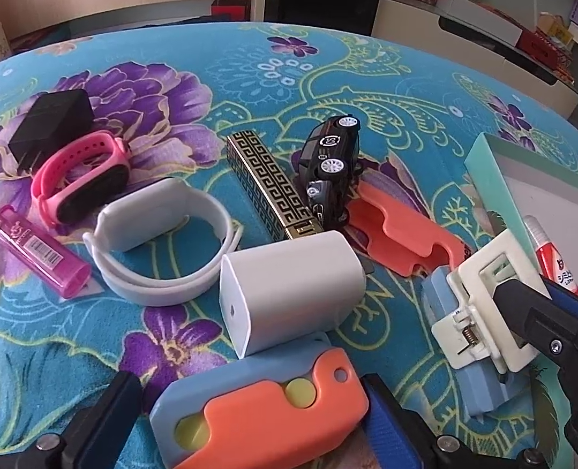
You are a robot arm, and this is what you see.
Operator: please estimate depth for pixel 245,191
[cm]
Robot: 16.8 centimeters
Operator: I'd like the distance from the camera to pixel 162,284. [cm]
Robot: 11.1 centimeters
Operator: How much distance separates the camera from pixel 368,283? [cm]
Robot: 14.8 centimeters
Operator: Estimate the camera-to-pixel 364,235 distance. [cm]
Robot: 16.3 centimeters
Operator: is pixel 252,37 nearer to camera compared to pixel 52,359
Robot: no
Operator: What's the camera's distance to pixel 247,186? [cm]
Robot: 16.2 centimeters
